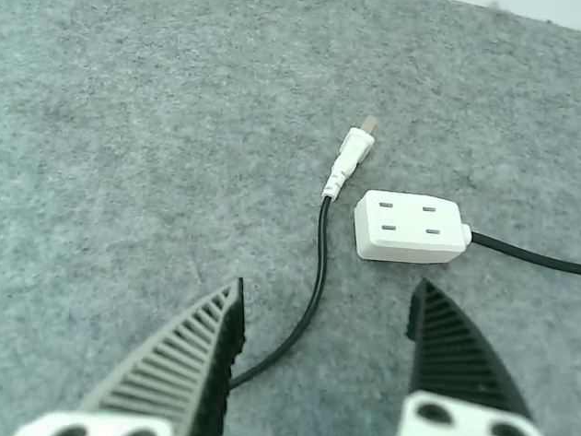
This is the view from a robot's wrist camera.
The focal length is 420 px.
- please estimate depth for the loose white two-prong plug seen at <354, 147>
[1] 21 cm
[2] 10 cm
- [1]
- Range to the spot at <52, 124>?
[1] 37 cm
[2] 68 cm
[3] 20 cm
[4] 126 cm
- [3]
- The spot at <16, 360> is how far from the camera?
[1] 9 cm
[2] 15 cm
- [2]
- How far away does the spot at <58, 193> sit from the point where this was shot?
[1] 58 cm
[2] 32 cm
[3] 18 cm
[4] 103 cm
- [3]
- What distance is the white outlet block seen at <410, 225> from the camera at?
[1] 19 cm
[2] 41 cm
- [1]
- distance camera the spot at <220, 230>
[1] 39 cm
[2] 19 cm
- [2]
